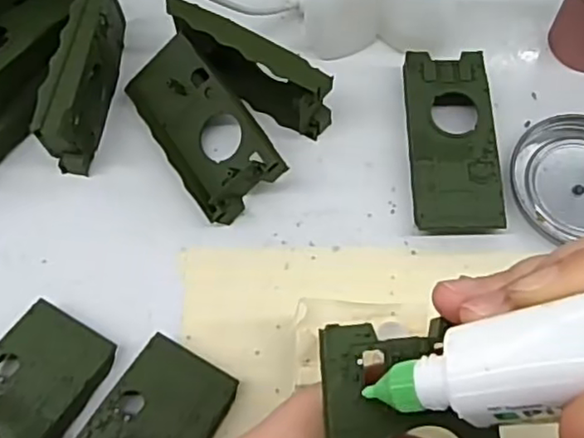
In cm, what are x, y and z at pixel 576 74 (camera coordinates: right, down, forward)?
(17.5, -8.9, 36.3)

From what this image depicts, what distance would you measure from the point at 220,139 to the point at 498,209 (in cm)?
15.5

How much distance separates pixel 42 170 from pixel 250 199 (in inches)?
4.56

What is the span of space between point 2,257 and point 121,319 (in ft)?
0.24

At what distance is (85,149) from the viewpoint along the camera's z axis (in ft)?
1.12

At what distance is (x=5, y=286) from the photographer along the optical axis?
33.3 cm

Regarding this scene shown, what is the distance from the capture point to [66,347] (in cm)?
30.6

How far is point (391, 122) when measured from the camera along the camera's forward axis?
350mm

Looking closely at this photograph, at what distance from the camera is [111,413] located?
0.956 ft

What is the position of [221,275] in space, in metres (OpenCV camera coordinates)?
(-0.033, 0.026, 0.327)

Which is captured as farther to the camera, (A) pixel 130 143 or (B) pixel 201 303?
(A) pixel 130 143

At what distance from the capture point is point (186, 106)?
35.4cm

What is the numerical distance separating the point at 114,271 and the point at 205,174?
6.4cm

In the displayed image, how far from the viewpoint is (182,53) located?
354 millimetres

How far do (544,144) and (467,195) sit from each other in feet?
0.21

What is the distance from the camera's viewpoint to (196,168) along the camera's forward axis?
33.9 centimetres

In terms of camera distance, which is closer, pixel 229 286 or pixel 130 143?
pixel 229 286

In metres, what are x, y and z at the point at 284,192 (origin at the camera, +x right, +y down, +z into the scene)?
(-0.003, -0.016, 0.342)

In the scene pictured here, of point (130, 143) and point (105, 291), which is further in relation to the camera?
point (130, 143)

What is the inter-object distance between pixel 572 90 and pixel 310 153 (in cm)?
16.3

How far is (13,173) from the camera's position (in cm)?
36.2
